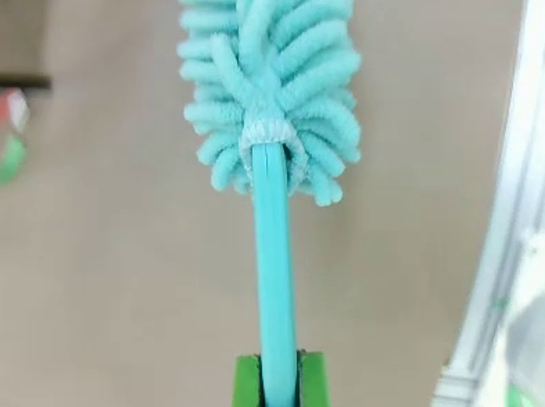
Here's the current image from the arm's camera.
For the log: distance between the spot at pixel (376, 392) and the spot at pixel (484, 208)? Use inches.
7.5 inches
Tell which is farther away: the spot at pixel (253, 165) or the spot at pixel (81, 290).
The spot at pixel (81, 290)
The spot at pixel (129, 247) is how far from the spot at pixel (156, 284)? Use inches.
1.6 inches
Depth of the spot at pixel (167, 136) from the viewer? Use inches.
16.5 inches
